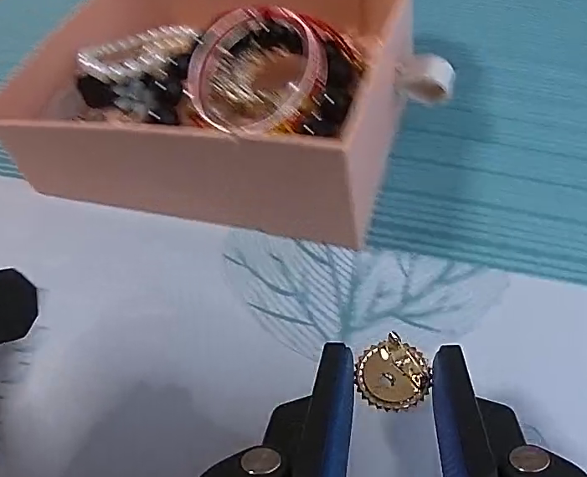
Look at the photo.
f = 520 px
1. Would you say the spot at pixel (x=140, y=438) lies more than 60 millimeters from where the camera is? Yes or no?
yes
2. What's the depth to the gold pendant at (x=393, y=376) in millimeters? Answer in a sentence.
The photo places the gold pendant at (x=393, y=376) at a depth of 102 millimeters.
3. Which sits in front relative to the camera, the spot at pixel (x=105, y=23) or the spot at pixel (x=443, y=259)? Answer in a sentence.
Checking the spot at pixel (x=105, y=23) against the spot at pixel (x=443, y=259), the one with less depth is the spot at pixel (x=443, y=259).
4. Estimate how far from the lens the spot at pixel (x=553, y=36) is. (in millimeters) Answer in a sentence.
The camera sees the spot at pixel (x=553, y=36) at a depth of 213 millimeters.
